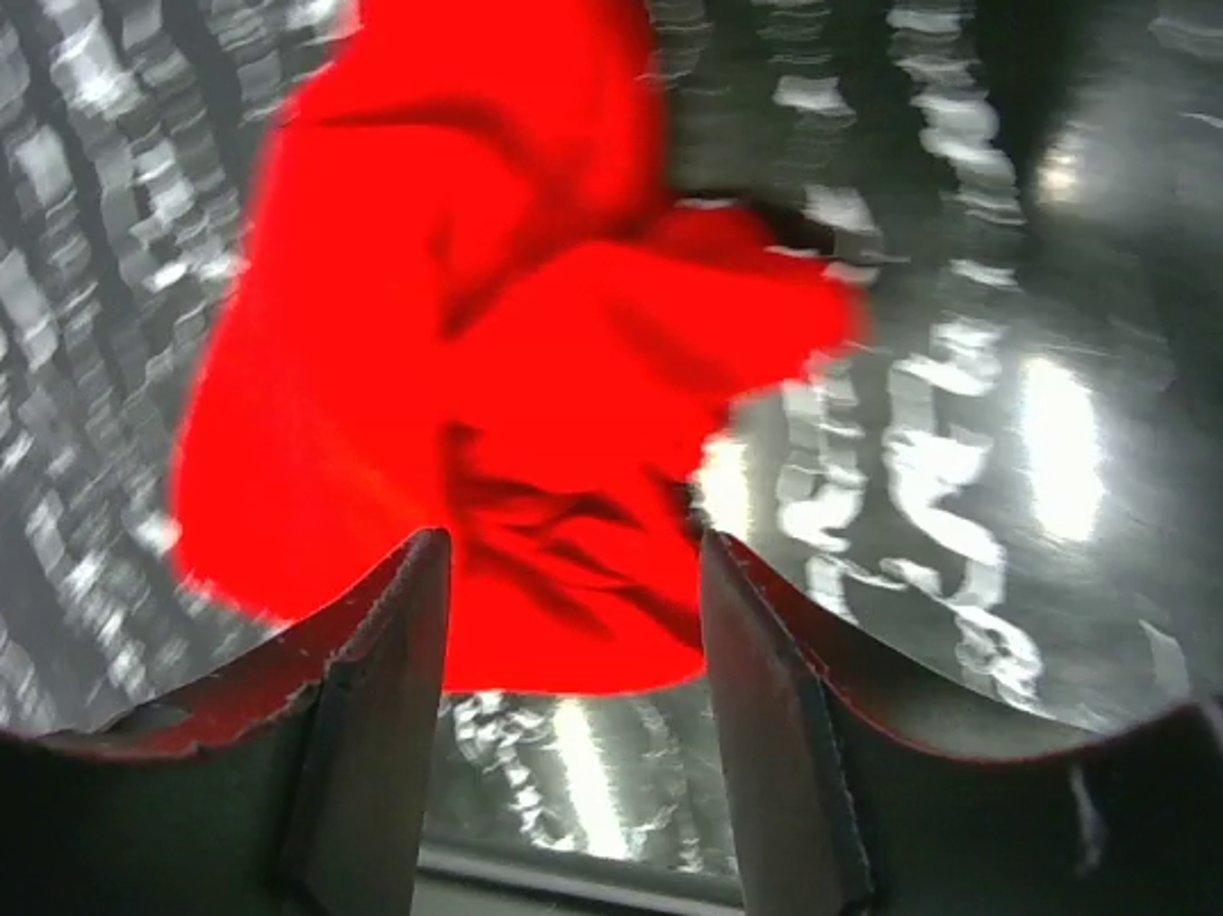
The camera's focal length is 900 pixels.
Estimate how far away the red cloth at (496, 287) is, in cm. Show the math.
Actual size ≈ 16.2 cm
Opposite edges: (260, 183), (739, 394)
Size in pixels = √((739 − 260)² + (394 − 183)²) = 523 px
Distance from the camera = focal length × actual size / size in pixels = 900 × 16.2 / 523 = 27.9 cm
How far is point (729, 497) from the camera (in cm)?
32.0
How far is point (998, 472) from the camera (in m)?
0.278
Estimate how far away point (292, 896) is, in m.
0.069
